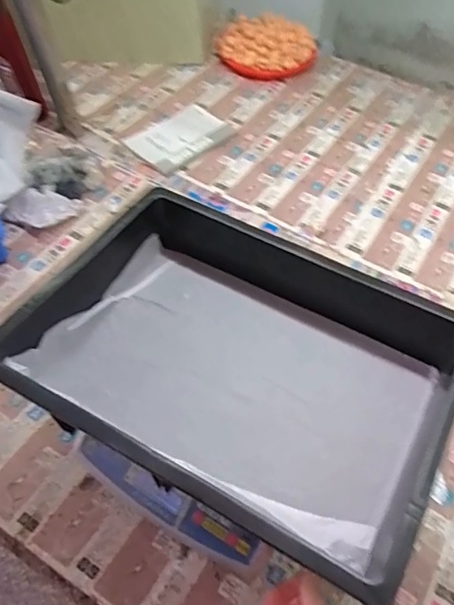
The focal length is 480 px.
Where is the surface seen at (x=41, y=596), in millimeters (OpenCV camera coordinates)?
(-472, 754, 1258)

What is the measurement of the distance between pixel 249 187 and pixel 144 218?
37.0cm

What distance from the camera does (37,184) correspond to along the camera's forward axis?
37.44 inches

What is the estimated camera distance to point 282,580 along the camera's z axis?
543 millimetres

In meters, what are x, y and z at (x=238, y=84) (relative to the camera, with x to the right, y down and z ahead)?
(0.030, -0.531, 1.199)

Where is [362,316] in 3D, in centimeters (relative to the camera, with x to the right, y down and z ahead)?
(20.5, 2.1, 71.5)

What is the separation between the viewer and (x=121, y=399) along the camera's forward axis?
56.7 cm

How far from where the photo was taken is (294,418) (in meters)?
0.553

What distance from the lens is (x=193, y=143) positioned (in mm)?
1063

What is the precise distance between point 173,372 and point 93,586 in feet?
0.862

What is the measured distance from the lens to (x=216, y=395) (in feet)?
1.902

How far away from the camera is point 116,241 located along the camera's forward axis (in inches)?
24.40

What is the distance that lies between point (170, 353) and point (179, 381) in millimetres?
45

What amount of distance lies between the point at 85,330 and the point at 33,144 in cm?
64.2

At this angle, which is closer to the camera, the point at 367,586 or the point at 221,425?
the point at 367,586

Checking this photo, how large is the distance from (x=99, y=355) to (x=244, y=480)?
23.1cm

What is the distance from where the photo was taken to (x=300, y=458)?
0.527m

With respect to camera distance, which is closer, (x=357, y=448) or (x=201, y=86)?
(x=357, y=448)

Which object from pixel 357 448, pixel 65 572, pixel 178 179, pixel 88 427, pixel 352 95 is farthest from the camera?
pixel 352 95

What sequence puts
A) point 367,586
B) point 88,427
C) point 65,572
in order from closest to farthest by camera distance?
point 367,586 → point 88,427 → point 65,572

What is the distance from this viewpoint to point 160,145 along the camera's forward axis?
1084 mm

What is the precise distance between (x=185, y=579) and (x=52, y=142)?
35.43 inches
